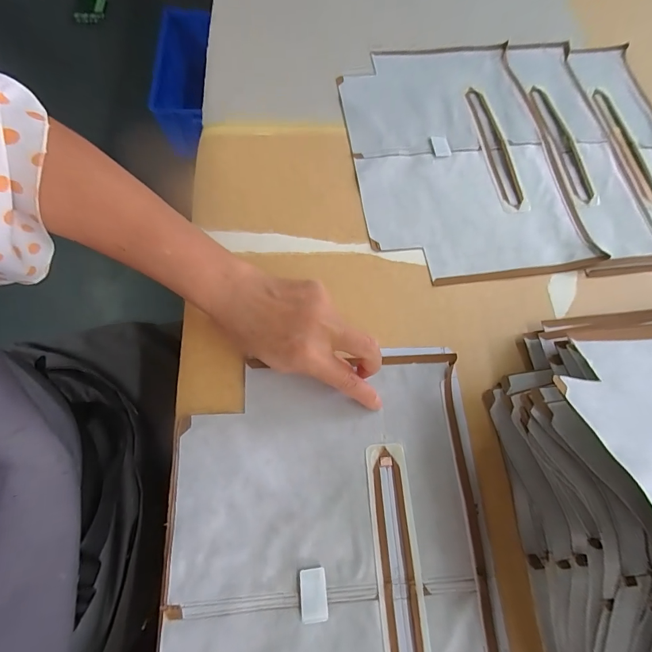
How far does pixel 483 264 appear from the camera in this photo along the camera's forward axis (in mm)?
384

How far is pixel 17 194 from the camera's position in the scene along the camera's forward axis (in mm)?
262

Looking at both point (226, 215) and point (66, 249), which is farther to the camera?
point (66, 249)

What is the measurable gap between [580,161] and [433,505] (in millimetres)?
423

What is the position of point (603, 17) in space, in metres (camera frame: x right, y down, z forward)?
(0.490, -0.544, 0.647)

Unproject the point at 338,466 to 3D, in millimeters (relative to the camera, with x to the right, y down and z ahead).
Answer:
(11, 117, 305)

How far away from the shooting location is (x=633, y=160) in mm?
440

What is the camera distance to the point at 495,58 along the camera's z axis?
49.0cm

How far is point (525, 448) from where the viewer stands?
0.298 meters

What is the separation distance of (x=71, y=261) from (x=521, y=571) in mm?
1331

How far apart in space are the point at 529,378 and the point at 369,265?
18.2 centimetres

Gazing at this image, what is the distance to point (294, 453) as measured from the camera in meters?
0.308

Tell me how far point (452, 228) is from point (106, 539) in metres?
0.428

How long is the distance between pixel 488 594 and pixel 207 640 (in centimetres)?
20.6

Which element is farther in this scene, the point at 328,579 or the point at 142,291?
the point at 142,291

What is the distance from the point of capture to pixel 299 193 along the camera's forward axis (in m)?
0.446

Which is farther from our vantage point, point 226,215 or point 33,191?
point 226,215

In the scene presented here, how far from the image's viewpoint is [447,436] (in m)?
0.319

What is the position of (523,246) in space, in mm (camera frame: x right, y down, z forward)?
(212, -86, 394)

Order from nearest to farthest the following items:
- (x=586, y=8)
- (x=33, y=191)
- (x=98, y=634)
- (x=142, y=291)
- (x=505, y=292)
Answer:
(x=33, y=191) < (x=98, y=634) < (x=505, y=292) < (x=586, y=8) < (x=142, y=291)

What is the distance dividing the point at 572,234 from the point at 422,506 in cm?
32.8

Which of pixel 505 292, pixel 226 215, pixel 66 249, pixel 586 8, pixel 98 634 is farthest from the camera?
pixel 66 249

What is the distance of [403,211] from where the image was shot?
400 mm
